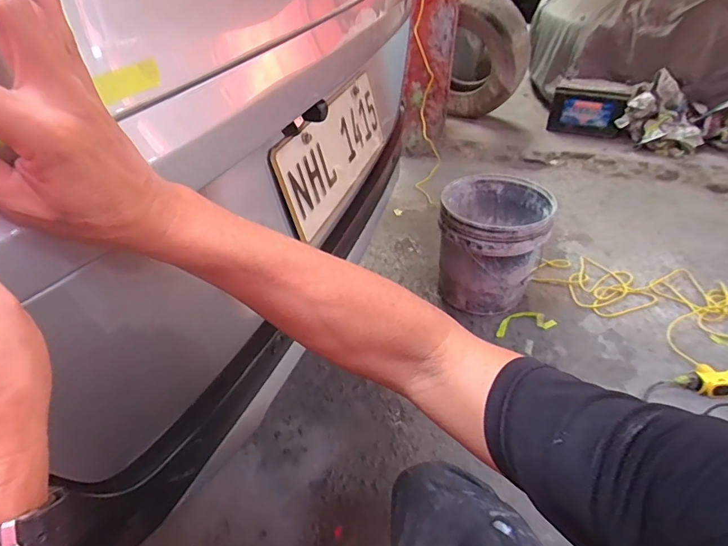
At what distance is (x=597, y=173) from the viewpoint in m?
2.055

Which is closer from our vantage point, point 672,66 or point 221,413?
point 221,413

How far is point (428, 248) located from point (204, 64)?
3.097 ft

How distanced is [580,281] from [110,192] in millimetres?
1466

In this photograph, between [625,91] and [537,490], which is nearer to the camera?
[537,490]

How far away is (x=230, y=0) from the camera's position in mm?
1171

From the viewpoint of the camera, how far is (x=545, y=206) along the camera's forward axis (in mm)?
1329

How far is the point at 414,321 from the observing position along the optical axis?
1.123ft

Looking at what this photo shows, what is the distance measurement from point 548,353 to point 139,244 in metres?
1.206

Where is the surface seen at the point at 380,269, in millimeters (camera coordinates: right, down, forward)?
(52, -12, 1566)

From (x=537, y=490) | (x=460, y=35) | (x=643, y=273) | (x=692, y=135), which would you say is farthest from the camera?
(x=460, y=35)

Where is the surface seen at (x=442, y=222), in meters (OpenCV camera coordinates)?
(0.208, -0.136, 1.261)

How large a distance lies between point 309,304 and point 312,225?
1.071ft

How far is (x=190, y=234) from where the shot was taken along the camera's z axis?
0.277m

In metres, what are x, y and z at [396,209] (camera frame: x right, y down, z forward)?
(0.126, -0.258, 1.881)

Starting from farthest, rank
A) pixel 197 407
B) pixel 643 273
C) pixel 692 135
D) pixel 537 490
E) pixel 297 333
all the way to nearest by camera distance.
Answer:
pixel 692 135, pixel 643 273, pixel 197 407, pixel 297 333, pixel 537 490

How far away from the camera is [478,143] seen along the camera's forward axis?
2234mm

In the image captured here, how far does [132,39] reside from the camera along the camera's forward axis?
1.286 metres

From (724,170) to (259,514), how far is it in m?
2.075

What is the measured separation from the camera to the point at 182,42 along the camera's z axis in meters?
1.290

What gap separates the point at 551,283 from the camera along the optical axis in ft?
4.842

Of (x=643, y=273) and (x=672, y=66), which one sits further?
(x=672, y=66)

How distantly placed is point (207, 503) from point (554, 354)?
948 mm
